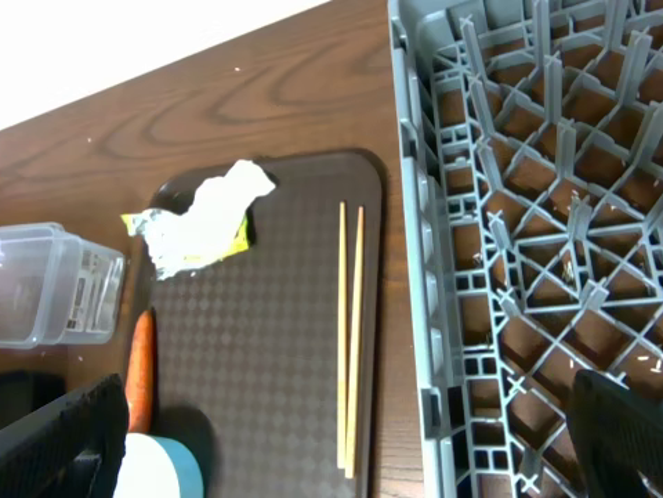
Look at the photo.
Prompt: How much greater is the camera distance to the spot at pixel [147, 441] than to the spot at pixel [642, 173]? (in inches)
Response: About 3.9 inches further away.

Prompt: Could you estimate how much farther the spot at pixel [325, 216] is from the camera than the spot at pixel [406, 43]? (in inches)
Response: The gap is 3.7 inches.

Prompt: Measure the spot at pixel [406, 43] to the spot at pixel [147, 441], straight line. (in inches)
Response: Around 16.8 inches, point to point.

Prompt: how far is the spot at pixel [569, 71] from the spot at pixel [401, 78] in real life
(in inches)
Response: About 5.8 inches apart.

Prompt: What's the depth to the spot at pixel [569, 71]? (in inches)
Response: 14.2 inches or so.

Prompt: How far does the camera sit from the spot at pixel [402, 407]? (in inches)
Response: That's 14.9 inches.

Prompt: distance camera the spot at pixel [401, 78]
(in inches)
Response: Maybe 13.5 inches.

